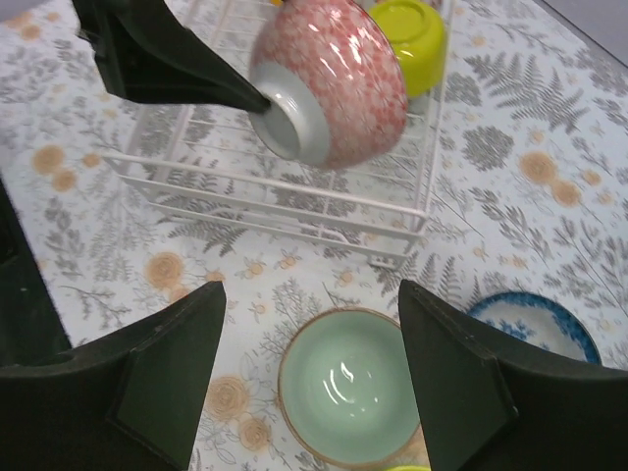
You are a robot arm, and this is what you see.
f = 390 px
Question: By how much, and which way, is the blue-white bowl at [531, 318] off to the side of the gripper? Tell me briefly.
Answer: 196 mm right.

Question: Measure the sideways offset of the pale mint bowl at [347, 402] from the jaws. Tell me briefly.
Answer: For the pale mint bowl at [347, 402]: 31 mm right.

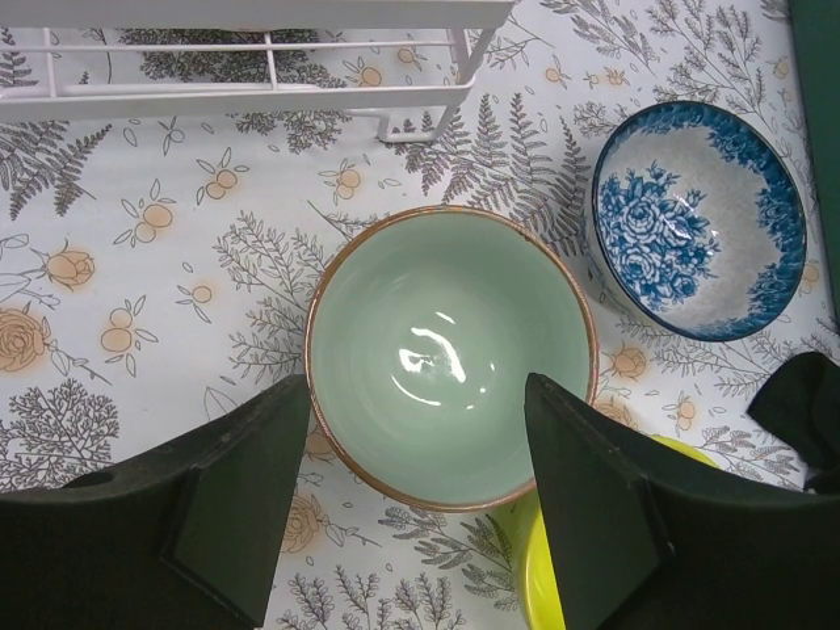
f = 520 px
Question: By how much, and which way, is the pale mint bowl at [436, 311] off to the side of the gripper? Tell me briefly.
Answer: 8 mm right.

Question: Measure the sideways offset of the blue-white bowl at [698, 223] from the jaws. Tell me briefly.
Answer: For the blue-white bowl at [698, 223]: 158 mm right.

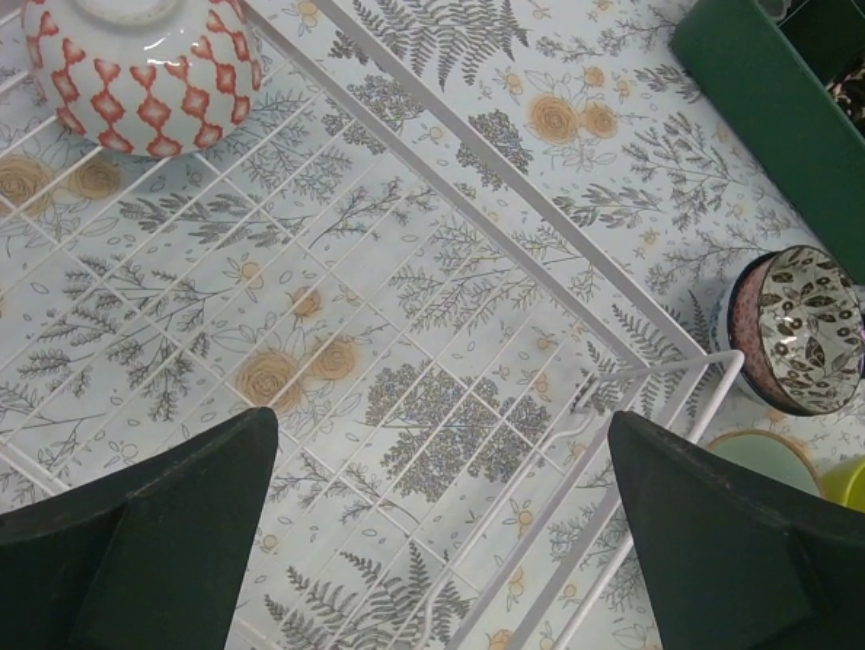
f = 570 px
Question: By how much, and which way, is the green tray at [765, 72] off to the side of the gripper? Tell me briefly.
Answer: 241 mm right.

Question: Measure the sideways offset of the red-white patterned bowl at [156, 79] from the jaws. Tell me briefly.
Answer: For the red-white patterned bowl at [156, 79]: 139 mm left.

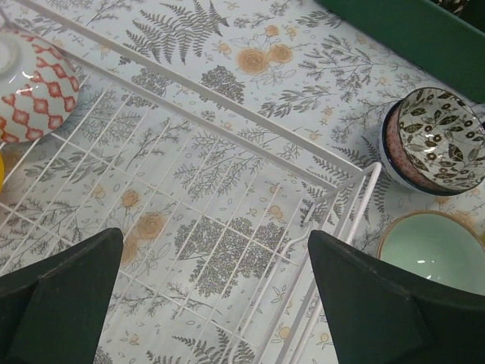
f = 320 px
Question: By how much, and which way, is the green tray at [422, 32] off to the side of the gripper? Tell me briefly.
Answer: 252 mm right.

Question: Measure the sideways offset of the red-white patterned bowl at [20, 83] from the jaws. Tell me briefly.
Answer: For the red-white patterned bowl: 177 mm left.

